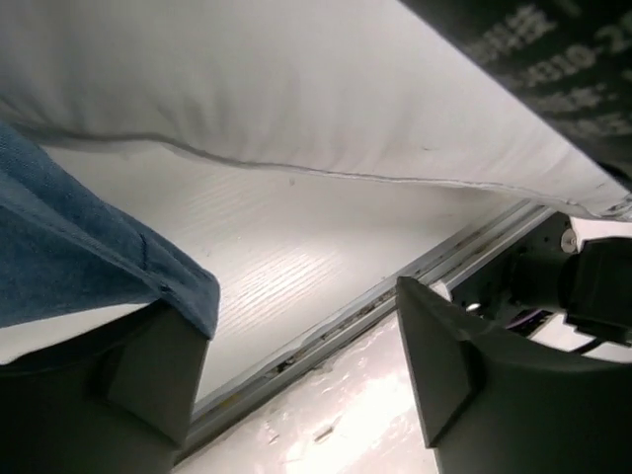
- the depth at point (207,330)? Use centimetres. Tell me briefly.
- Seen from the camera, point (207,330) lies at a depth of 14.2cm.
- Which sits closer to the camera, point (590,383) or point (342,324), in this frame? Tell me briefly.
- Depth-wise, of point (590,383) and point (342,324), the nearer is point (590,383).
- What's the depth of point (211,197) in this frame? Use centimetres. Tell me briefly.
- The z-distance from the camera to point (211,197) is 27.5cm.
- Point (545,253) — depth? Use centimetres. Tell me briefly.
- Point (545,253) sits 38.4cm from the camera.
- Judging by depth only, is point (607,440) nearer to the viewer than point (389,340)? Answer yes or no.
- Yes
